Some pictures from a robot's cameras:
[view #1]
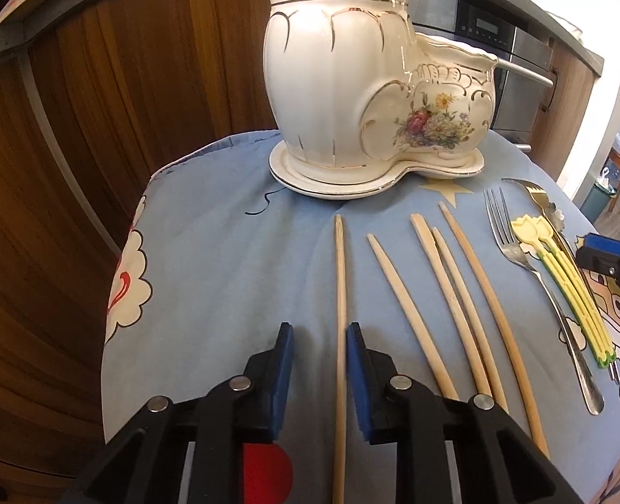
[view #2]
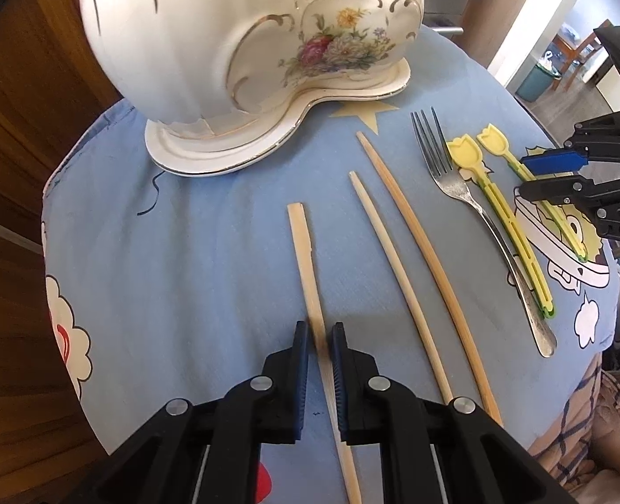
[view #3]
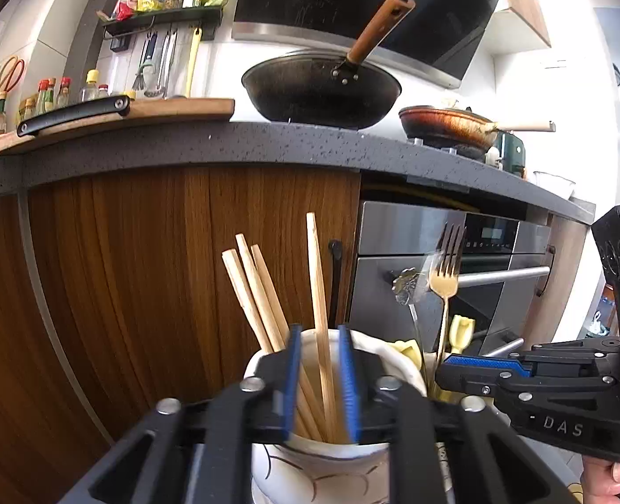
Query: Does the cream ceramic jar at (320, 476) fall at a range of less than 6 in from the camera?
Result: Yes
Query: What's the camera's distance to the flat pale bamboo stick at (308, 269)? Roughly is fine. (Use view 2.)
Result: Approximately 5 in
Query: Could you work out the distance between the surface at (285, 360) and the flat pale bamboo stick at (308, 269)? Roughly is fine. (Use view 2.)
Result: Approximately 2 in
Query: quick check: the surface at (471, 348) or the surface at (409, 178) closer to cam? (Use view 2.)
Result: The surface at (471, 348)
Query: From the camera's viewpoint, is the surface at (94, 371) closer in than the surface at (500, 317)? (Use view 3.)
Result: Yes
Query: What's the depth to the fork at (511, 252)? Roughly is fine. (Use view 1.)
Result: Approximately 6 in
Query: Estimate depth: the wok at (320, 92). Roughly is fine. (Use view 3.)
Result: Approximately 17 in
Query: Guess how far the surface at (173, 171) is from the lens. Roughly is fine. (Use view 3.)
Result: Approximately 11 in
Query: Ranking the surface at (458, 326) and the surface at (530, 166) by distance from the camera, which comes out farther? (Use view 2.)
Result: The surface at (530, 166)
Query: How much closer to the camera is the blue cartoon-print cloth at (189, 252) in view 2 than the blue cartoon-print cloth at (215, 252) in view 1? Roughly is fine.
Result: 1 in
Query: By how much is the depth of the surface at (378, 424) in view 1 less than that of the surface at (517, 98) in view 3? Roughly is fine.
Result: 31 in
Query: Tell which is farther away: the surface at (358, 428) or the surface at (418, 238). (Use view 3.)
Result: The surface at (418, 238)
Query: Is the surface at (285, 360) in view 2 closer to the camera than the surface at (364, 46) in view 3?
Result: Yes
